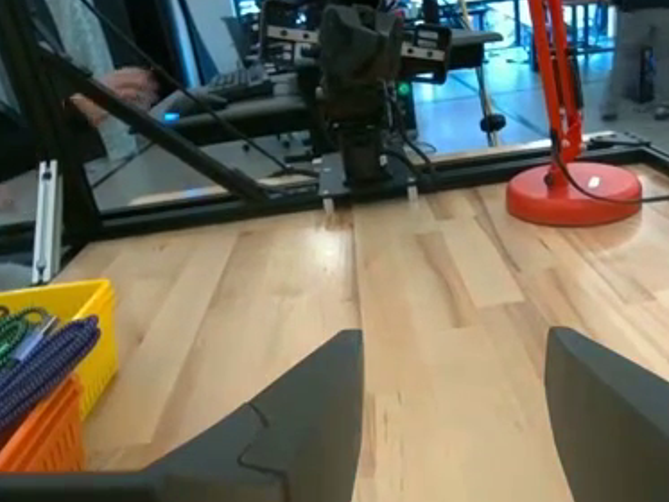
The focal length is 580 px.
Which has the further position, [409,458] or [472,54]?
[472,54]

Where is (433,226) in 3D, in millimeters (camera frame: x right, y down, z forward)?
(110, -27, 637)

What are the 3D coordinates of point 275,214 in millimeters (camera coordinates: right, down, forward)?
(-73, -47, 765)

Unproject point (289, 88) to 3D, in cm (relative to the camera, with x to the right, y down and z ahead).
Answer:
(-9.5, -36.1, 131.6)

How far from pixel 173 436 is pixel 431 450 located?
0.167 meters

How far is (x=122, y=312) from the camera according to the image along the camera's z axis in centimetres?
56.8

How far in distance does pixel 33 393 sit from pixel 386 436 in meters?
0.192

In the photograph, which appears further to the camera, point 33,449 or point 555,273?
point 555,273

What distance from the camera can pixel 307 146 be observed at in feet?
4.305

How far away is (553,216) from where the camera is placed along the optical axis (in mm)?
584

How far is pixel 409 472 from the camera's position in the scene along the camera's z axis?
0.316 m

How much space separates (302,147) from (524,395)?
1.036m

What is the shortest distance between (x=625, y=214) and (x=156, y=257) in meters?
0.517

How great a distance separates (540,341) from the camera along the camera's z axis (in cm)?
40.3

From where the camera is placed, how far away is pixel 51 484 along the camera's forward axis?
0.121ft

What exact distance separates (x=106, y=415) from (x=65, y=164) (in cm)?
42.5

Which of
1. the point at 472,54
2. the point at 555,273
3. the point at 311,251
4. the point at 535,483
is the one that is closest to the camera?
the point at 535,483

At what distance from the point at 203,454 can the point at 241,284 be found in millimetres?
526

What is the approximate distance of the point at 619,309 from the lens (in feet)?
1.390

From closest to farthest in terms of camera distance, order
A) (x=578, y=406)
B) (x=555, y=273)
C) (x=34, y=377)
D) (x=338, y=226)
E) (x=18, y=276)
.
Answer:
(x=578, y=406)
(x=34, y=377)
(x=555, y=273)
(x=338, y=226)
(x=18, y=276)

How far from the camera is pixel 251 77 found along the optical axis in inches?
54.57

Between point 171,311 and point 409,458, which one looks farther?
point 171,311

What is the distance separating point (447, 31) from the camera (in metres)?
0.576
